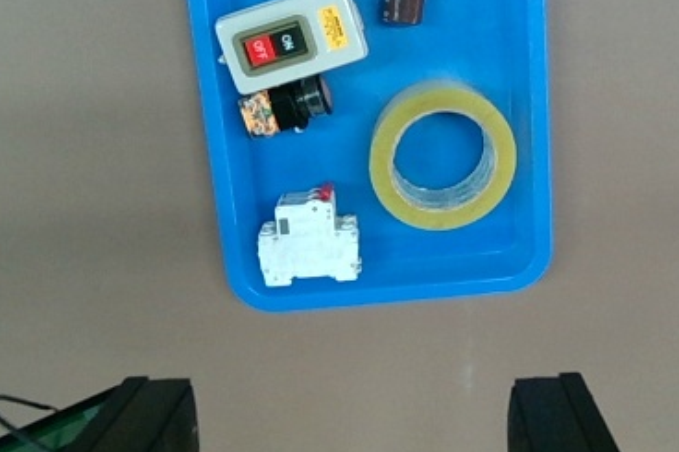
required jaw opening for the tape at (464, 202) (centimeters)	11
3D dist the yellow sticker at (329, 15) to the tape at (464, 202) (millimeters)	176
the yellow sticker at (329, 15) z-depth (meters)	0.51
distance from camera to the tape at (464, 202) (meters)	0.56
